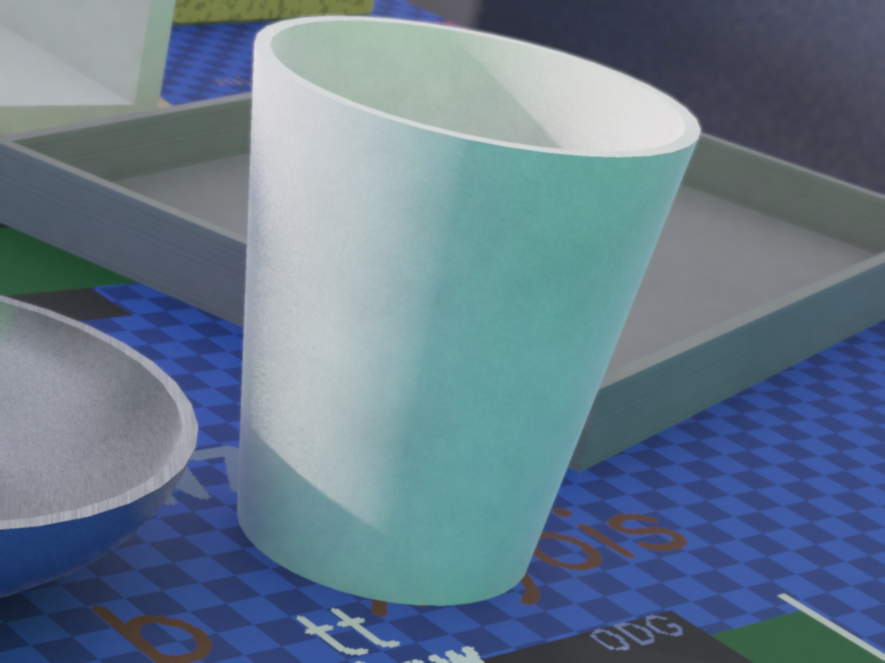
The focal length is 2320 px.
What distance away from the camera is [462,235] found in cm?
41.9

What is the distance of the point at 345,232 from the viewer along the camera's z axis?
42.6 cm

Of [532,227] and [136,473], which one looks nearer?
[532,227]

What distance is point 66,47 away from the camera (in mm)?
741

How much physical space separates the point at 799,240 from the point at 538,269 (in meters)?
0.34

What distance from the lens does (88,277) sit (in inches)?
23.37

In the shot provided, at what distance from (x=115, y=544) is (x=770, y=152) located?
25.17 inches

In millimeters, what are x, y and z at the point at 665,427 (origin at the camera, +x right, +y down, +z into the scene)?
(55, 24, 574)

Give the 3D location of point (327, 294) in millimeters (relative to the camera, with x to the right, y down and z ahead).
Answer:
(-21, -7, 433)

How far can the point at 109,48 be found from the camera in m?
0.72

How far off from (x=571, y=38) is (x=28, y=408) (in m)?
0.65

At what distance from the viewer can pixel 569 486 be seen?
52.9 centimetres

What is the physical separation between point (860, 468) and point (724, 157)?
216 millimetres

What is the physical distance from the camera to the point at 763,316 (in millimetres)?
606

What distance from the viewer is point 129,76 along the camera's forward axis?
71.4 cm

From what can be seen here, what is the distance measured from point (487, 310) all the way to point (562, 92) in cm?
7.9

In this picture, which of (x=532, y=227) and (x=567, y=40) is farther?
(x=567, y=40)

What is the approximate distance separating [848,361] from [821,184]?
4.64 inches

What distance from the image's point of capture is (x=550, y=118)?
0.49 meters

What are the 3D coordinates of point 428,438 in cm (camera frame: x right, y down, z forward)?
(-0.3, 2.0, 43.9)

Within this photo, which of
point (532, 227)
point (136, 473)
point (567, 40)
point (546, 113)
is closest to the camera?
point (532, 227)

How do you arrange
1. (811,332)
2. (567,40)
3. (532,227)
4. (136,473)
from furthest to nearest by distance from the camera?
1. (567,40)
2. (811,332)
3. (136,473)
4. (532,227)
